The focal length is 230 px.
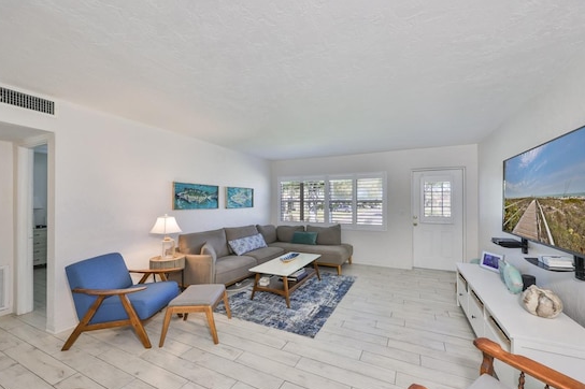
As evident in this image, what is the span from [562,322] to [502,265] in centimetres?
77

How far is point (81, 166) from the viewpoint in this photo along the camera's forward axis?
2.72 meters

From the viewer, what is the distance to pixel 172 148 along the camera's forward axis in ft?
12.0

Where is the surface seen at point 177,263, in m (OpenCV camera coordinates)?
(-1.46, 0.92, 3.09)

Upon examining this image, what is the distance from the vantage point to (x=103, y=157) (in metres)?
2.90

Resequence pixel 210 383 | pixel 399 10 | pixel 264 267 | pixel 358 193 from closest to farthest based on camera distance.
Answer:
1. pixel 399 10
2. pixel 210 383
3. pixel 264 267
4. pixel 358 193

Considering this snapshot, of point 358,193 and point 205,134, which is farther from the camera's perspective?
point 358,193

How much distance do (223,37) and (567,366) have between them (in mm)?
2775

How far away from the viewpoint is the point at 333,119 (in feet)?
9.37

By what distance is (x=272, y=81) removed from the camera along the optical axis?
1.98m

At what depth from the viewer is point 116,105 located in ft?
8.81

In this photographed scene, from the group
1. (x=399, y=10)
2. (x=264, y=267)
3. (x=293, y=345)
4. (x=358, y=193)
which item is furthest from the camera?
(x=358, y=193)

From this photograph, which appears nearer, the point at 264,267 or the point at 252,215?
the point at 264,267

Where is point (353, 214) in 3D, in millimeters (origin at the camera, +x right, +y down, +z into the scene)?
(1396, 456, 4886)

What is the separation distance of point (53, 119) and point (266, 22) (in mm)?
2558

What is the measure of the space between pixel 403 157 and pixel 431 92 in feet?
8.38

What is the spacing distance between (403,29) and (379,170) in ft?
11.7

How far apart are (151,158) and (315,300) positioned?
9.91 feet

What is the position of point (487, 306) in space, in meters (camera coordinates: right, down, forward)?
(1.54, 0.88, 1.59)

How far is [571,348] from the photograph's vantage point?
1.07 m

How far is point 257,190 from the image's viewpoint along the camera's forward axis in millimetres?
5489

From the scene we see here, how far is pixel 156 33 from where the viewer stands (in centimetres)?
150
